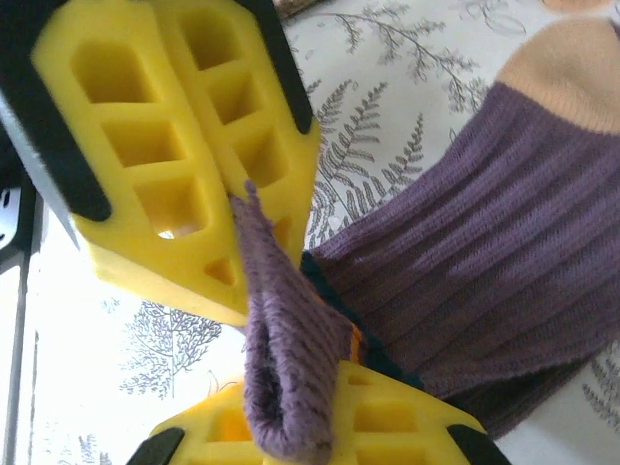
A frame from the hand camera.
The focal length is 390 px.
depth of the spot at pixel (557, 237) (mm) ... 119
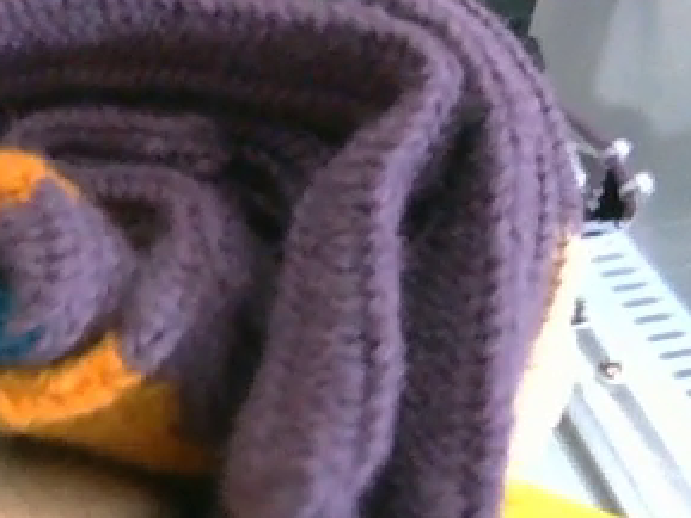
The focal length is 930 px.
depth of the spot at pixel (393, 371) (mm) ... 54
